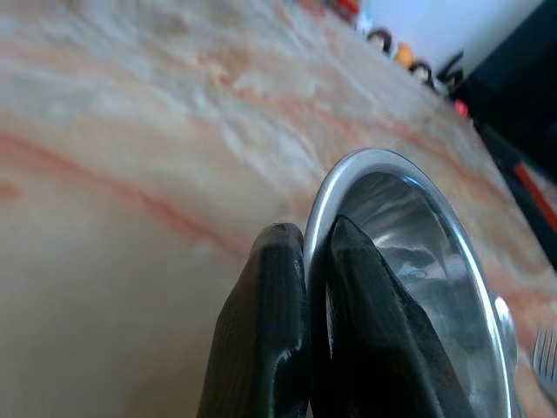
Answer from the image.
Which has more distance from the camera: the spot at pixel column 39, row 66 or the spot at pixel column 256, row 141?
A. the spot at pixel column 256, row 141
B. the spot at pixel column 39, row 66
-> A. the spot at pixel column 256, row 141
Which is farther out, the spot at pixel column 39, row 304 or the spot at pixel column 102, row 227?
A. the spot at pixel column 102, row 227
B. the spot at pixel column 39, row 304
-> A. the spot at pixel column 102, row 227
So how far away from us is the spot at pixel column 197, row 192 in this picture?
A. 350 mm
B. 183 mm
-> B. 183 mm
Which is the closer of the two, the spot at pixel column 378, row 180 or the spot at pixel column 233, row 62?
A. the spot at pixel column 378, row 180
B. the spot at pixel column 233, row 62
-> A. the spot at pixel column 378, row 180
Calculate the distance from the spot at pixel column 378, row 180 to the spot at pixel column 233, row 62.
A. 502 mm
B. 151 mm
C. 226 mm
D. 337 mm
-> C. 226 mm
